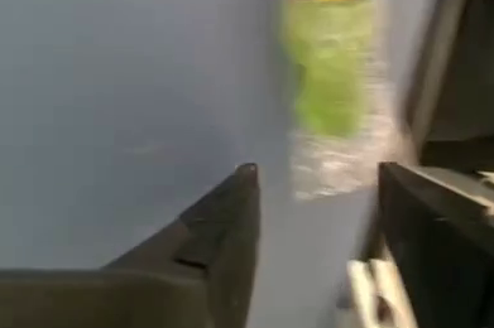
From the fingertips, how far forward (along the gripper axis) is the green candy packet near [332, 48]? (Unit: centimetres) 0.9 centimetres
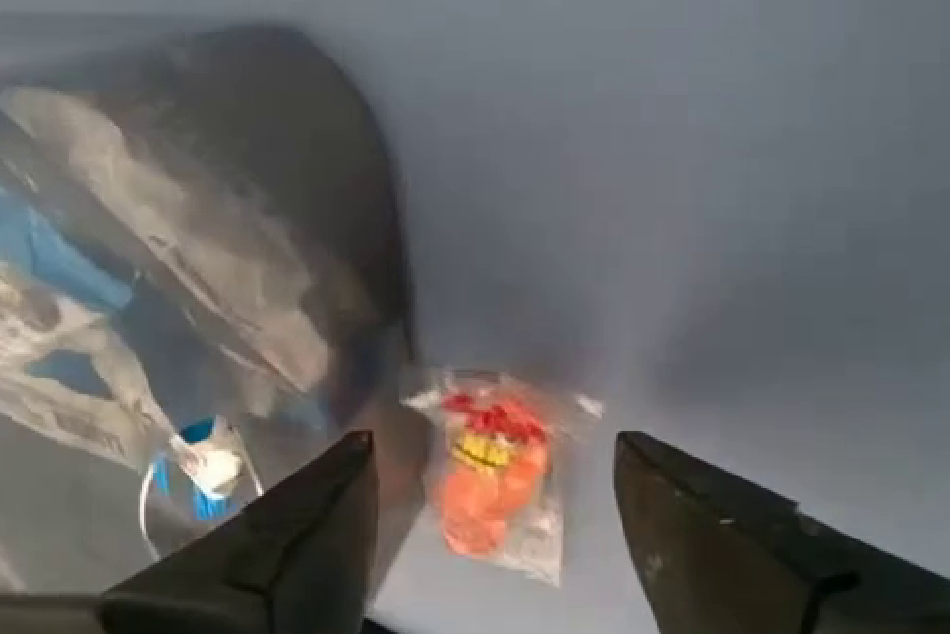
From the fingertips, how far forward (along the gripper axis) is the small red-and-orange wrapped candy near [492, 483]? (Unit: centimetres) 1.2 centimetres
